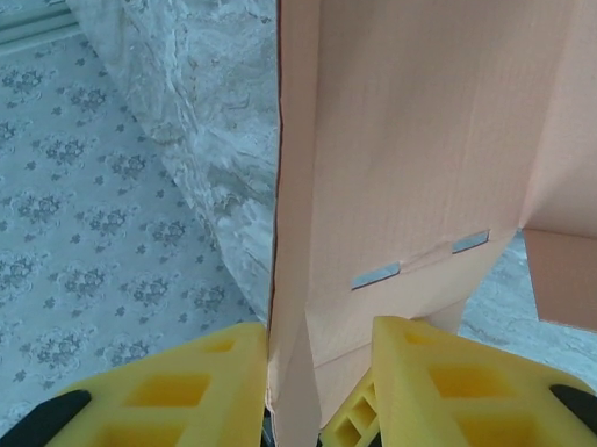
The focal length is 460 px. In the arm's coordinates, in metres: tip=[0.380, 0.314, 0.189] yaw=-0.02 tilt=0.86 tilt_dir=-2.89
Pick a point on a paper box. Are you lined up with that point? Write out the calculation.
Paper box: at (556, 121)
Spot straight below the gripper: (576, 125)
Gap right in the image ≈ -0.005 m
Gap up in the image ≈ 0.001 m
Image right, in the arm's axes = (cos(yaw), sin(yaw)) = (cos(-0.02), sin(-0.02)) = (1.000, -0.020)
Image up, in the arm's axes = (-sin(yaw), cos(yaw)) = (0.020, 1.000)
Move = gap right · image right + gap up · image up = -0.005 · (1.000, -0.020) + 0.001 · (0.020, 1.000) = (-0.005, 0.001) m
Goal = tip + move = (0.380, 0.314) + (-0.005, 0.001) = (0.375, 0.315) m
Length of the move = √((-0.005)² + 0.001²) = 0.005 m
Lined up (within 0.02 m)? 0.005 < 0.02, so yes
